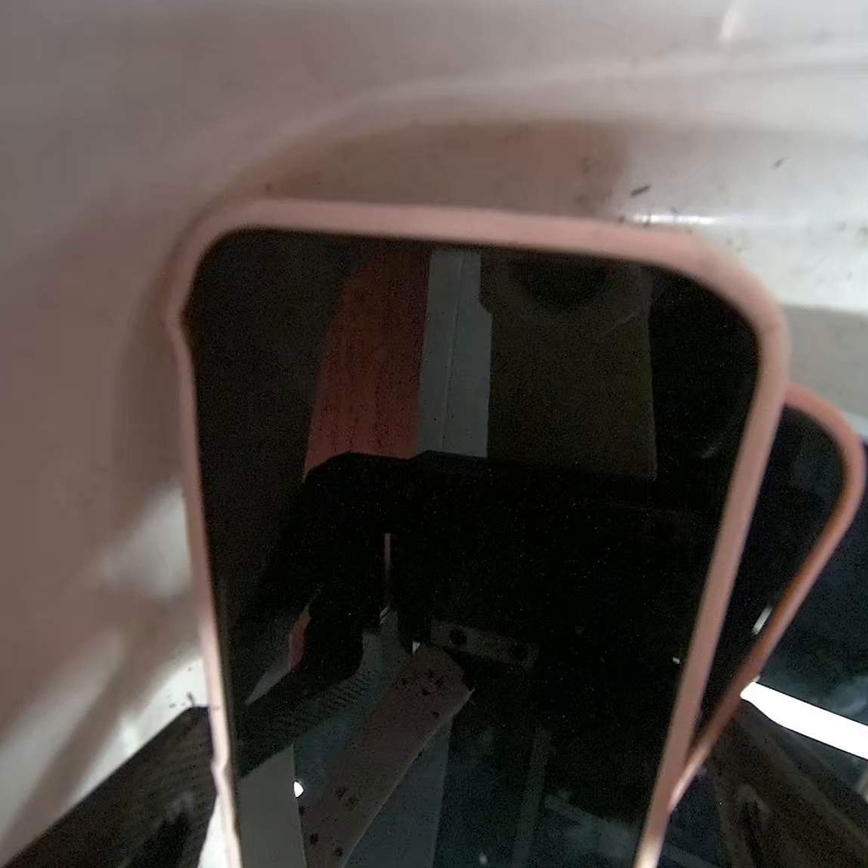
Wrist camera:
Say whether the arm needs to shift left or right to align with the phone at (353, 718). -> left
